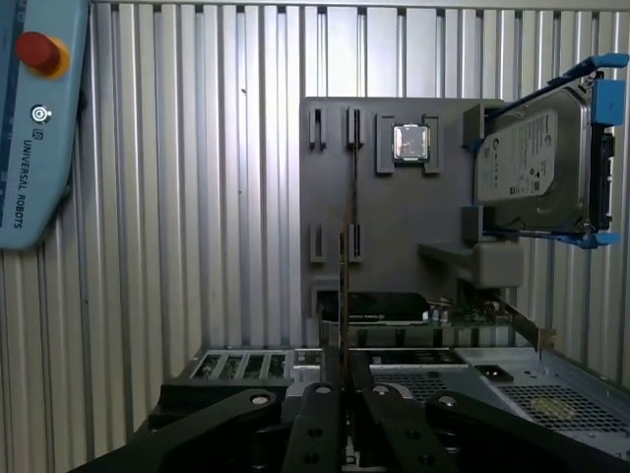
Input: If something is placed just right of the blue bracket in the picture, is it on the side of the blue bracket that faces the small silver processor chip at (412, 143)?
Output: no
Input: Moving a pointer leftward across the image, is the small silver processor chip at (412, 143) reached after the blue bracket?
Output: yes
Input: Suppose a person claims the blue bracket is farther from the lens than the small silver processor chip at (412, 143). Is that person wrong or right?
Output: wrong
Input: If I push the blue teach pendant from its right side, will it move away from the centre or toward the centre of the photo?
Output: away from the centre
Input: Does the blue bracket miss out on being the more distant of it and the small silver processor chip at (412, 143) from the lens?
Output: yes
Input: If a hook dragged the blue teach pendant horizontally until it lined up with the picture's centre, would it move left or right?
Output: right
